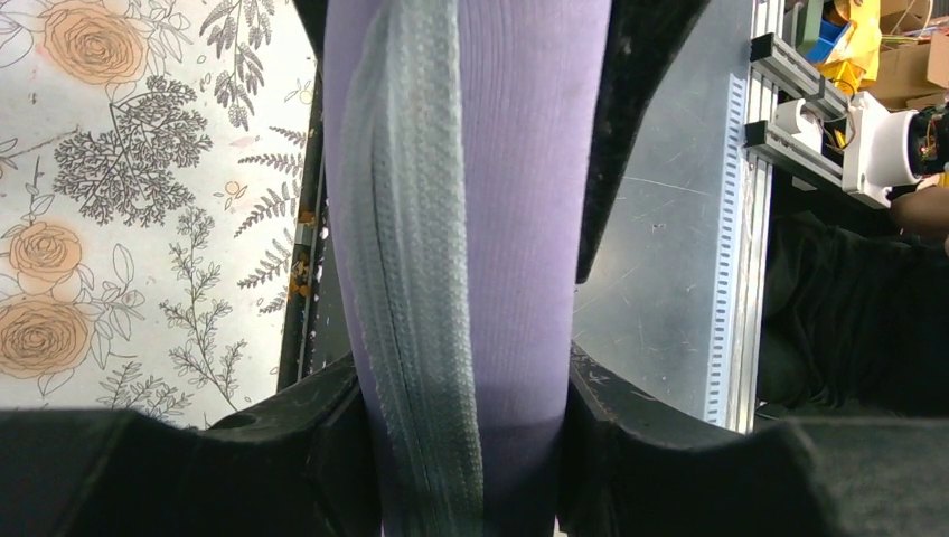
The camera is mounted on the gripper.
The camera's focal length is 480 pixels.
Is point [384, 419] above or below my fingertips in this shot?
Below.
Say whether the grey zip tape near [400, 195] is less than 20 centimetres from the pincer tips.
Yep.
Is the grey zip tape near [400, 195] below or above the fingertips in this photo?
Above.
